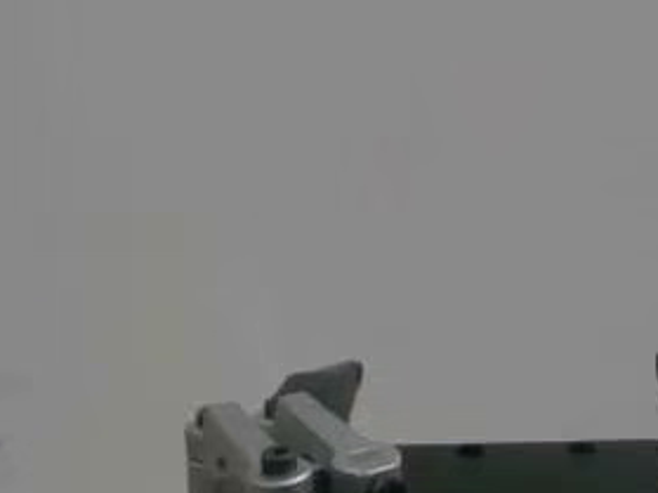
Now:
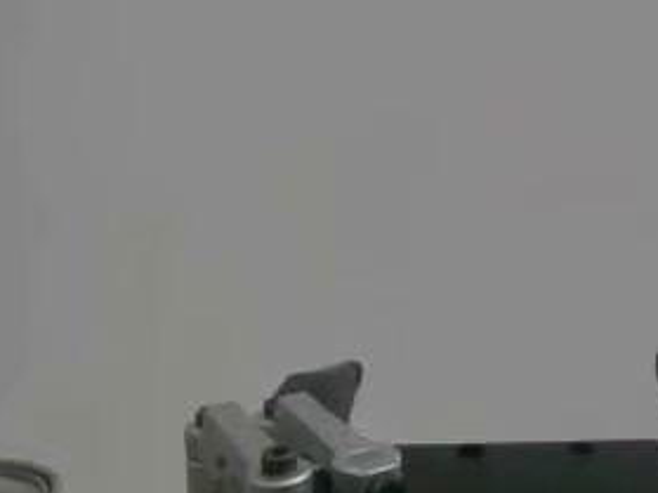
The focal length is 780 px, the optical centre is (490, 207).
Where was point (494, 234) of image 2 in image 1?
[442, 208]
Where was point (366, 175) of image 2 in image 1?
[312, 155]
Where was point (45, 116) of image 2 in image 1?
out of view
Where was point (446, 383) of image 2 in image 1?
[401, 357]
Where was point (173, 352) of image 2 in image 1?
[122, 341]
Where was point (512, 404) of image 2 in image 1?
[468, 375]
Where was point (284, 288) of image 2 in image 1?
[233, 271]
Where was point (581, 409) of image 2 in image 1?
[536, 376]
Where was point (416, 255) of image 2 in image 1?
[365, 232]
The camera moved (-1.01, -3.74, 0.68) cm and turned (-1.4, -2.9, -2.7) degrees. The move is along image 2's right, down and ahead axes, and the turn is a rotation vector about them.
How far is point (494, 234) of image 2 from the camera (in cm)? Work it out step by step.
Same point in image 1: (442, 208)
Lens distortion: small
Without the rotation = (442, 208) rotated by (1.4, 2.9, 2.7) degrees = (482, 188)
Shift in y = 188 - 234 = -46 px
Pixels from centre = 188 - 207 = -19 px
Depth = (focal length × move down - pixels from centre × move ahead) / shift = (780 × (-3.74) - (-19) × 0.68) / (-46) = (-2917.2 - (-12.92)) / (-46) = -2904.28 / (-46) = 63.1 cm
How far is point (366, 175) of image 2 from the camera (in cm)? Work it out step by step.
Same point in image 1: (312, 155)
Lens distortion: small
Without the rotation = (312, 155) rotated by (1.4, 2.9, 2.7) degrees = (356, 129)
Shift in y = 129 - 175 = -46 px
Pixels from centre = 129 - 207 = -78 px
Depth = (focal length × move down - pixels from centre × move ahead) / shift = (780 × (-3.74) - (-78) × 0.68) / (-46) = (-2917.2 - (-53.04)) / (-46) = -2864.16 / (-46) = 62.3 cm
